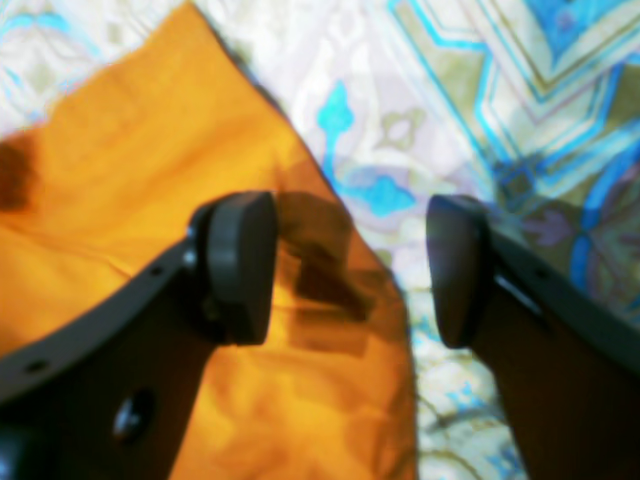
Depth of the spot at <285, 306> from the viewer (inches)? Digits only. 5.7
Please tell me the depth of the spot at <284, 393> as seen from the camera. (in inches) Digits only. 6.0
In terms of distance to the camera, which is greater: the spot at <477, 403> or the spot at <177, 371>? spot at <477, 403>
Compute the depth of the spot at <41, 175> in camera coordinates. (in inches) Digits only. 6.7
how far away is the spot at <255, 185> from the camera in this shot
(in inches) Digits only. 5.5
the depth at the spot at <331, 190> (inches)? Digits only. 5.1
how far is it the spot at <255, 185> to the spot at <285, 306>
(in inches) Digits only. 1.9
